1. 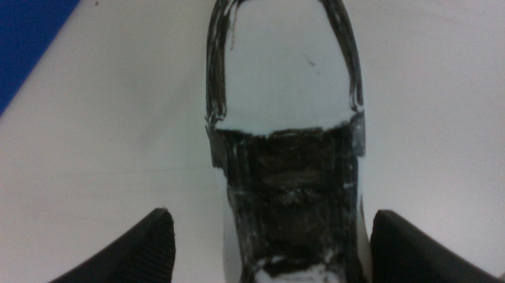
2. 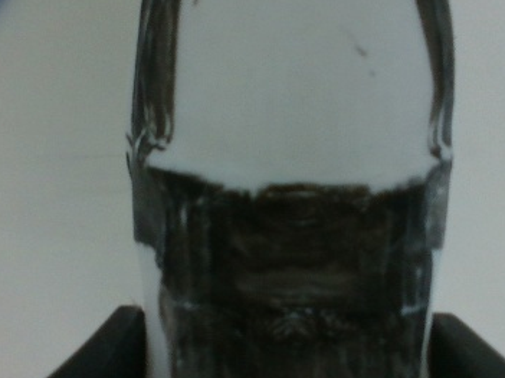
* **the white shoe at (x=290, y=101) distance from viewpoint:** 8.2 centimetres.
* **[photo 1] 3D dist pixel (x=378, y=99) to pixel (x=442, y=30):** 3.2 centimetres.
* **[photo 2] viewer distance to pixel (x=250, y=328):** 8.4 centimetres.
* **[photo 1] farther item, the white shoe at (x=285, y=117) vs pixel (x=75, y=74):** Pixel (x=75, y=74).
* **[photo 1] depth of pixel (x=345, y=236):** 9.5 centimetres.
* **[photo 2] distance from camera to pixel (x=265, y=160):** 8.3 centimetres.
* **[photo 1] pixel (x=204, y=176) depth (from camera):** 14.6 centimetres.
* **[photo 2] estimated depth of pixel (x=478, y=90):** 16.1 centimetres.
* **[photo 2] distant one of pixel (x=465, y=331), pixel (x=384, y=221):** Pixel (x=465, y=331).
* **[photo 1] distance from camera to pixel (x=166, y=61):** 13.6 centimetres.
